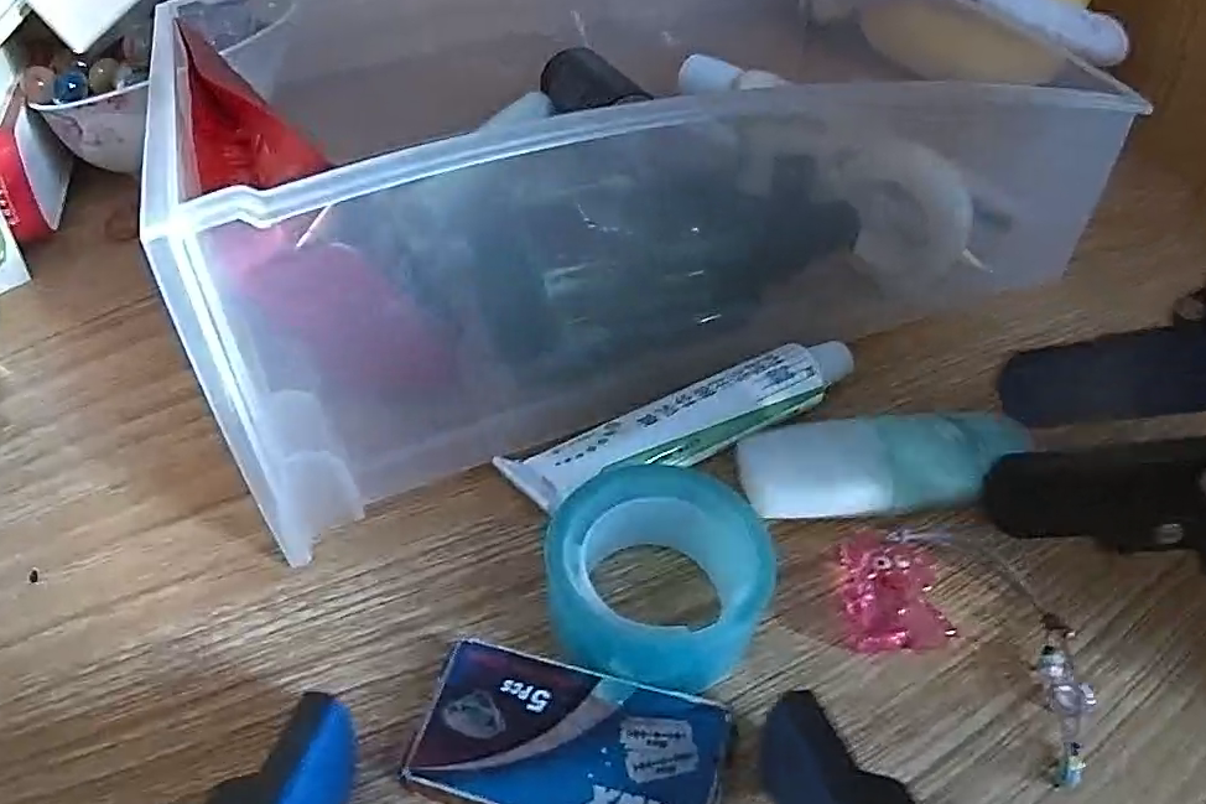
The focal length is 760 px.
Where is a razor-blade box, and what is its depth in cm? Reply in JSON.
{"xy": [609, 764], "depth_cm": 11.5}
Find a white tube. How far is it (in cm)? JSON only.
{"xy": [713, 413], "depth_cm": 15.3}
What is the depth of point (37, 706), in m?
0.124
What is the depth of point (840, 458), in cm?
14.4
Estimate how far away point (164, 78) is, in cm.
12.1
